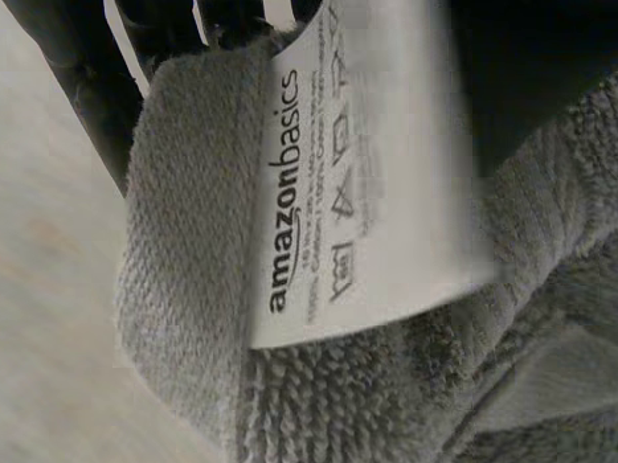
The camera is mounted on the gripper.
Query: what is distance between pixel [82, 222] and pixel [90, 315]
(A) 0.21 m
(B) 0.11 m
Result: B
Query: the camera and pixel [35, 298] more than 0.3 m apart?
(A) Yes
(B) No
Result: A
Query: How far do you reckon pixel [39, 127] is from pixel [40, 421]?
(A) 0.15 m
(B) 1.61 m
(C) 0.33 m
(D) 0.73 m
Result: C
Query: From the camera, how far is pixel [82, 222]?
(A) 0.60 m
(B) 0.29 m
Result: A
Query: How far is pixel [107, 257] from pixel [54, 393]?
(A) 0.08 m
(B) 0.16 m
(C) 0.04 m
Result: B
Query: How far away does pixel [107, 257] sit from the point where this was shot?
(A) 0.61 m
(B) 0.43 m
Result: A
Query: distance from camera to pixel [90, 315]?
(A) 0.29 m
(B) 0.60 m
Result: B
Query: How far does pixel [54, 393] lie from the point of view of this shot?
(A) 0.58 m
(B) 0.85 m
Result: A
